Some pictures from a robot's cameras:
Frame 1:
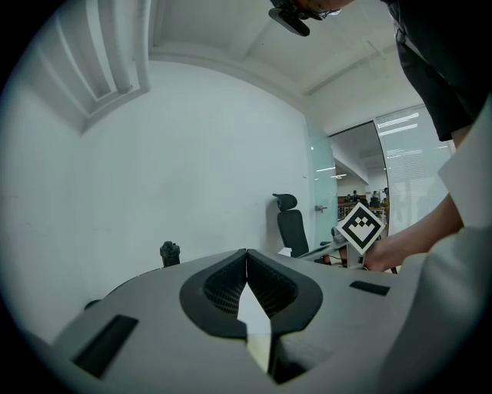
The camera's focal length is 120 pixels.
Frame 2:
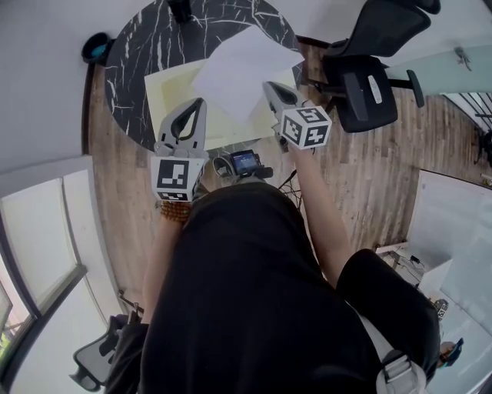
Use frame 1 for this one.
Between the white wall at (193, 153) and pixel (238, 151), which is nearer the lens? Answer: the white wall at (193, 153)
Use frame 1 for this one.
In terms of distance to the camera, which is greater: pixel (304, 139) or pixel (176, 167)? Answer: pixel (304, 139)
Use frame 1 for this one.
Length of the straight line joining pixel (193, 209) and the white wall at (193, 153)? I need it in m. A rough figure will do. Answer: 0.42 m
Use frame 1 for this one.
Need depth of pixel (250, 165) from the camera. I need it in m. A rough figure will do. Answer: 1.05 m
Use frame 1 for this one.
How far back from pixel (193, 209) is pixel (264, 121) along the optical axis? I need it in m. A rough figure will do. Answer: 0.39 m
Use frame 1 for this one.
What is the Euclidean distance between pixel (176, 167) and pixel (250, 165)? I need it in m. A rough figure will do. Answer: 0.62 m
